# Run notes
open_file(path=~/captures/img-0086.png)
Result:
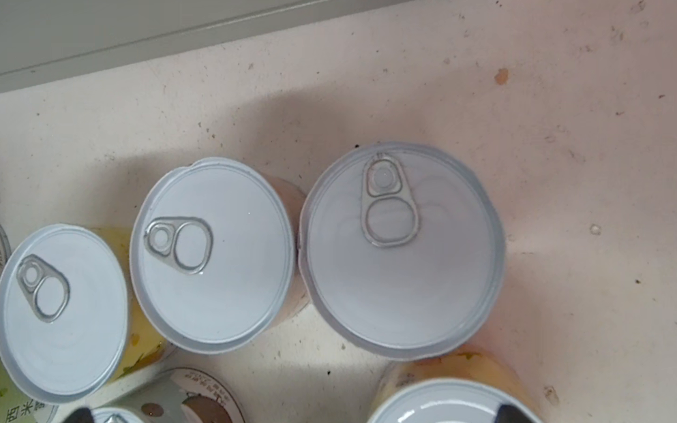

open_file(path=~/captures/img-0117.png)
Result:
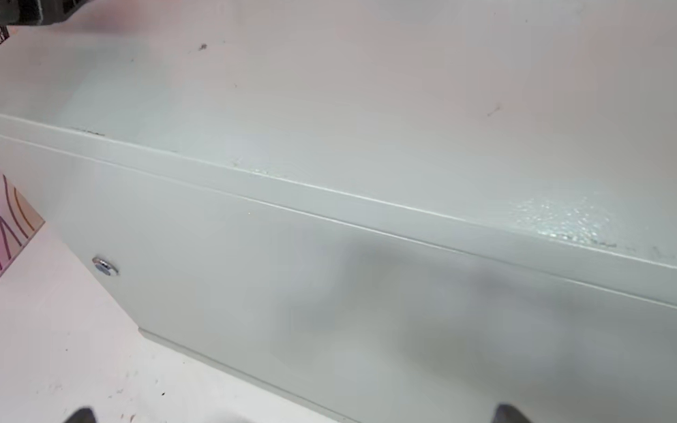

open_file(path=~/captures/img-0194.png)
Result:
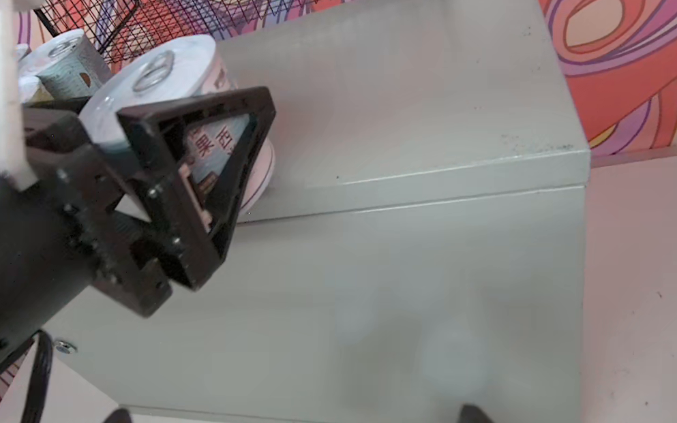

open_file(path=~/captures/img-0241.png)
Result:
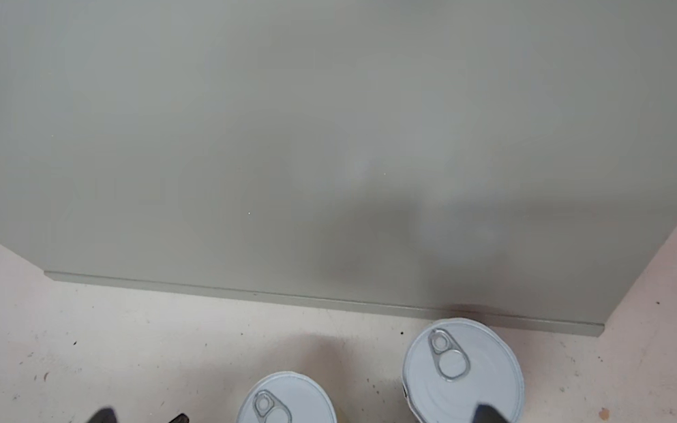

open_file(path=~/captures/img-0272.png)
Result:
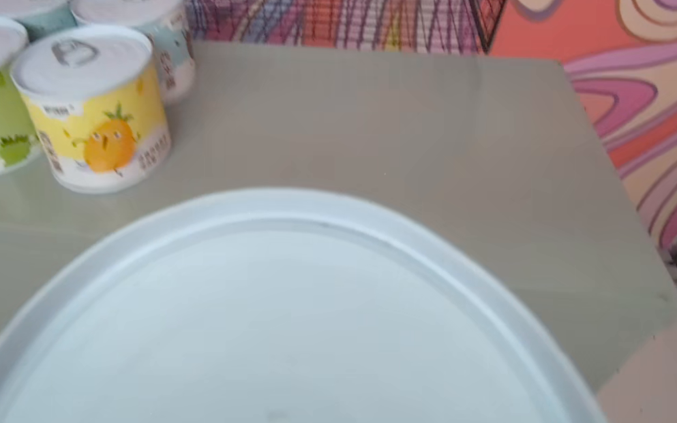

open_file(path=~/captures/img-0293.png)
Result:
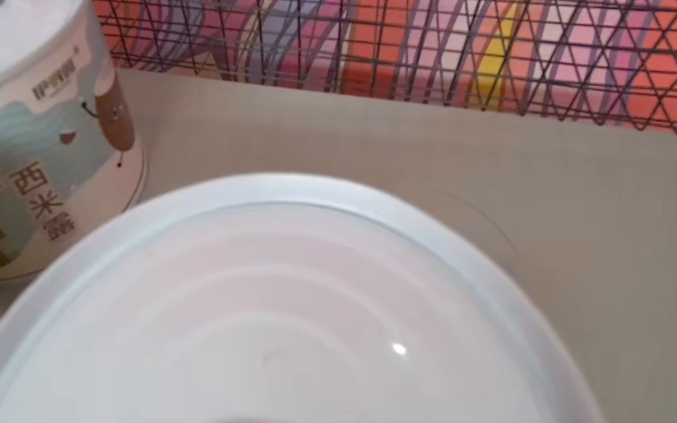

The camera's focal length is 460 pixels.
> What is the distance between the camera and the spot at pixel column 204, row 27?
~35.9 cm
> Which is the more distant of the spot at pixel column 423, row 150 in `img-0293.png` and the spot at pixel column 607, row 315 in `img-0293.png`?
the spot at pixel column 423, row 150 in `img-0293.png`
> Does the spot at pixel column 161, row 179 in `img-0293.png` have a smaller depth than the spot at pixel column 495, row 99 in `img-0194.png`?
yes
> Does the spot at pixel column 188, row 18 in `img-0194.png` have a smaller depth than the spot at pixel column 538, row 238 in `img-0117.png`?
no
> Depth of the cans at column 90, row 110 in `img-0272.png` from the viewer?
~22.2 cm
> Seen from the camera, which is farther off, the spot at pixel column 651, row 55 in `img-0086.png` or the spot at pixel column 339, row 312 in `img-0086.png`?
the spot at pixel column 651, row 55 in `img-0086.png`
